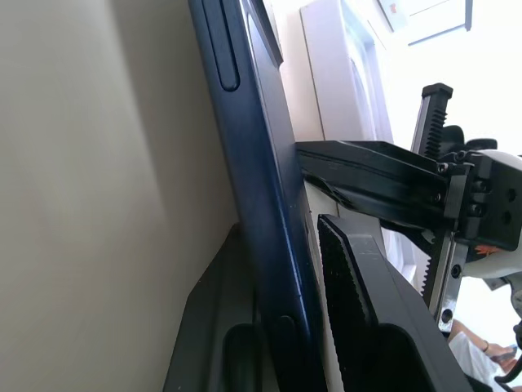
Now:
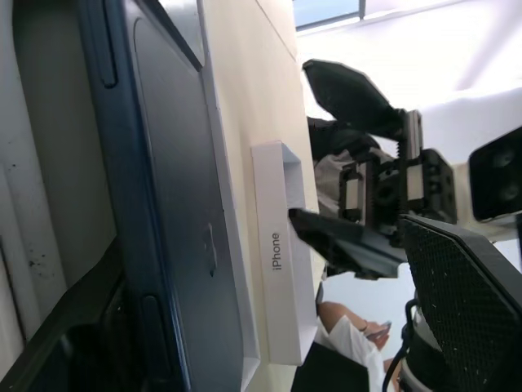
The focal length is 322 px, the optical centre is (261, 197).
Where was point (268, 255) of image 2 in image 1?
hidden
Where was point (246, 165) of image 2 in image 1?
hidden
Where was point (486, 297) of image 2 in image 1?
on the gripper
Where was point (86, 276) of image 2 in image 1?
on the gripper
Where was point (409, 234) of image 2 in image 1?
on the gripper
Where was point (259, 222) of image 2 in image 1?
hidden
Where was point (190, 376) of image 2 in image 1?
on the gripper
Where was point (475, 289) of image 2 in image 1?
on the gripper
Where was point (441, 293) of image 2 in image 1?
on the gripper
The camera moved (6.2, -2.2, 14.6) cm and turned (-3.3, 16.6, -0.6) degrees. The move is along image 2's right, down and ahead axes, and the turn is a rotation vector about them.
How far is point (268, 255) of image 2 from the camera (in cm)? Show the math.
Same point in image 1: hidden, so can't triangulate
Depth ≈ 27.3 cm
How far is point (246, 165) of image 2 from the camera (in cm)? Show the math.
Same point in image 1: hidden, so can't triangulate
Depth ≈ 26.4 cm
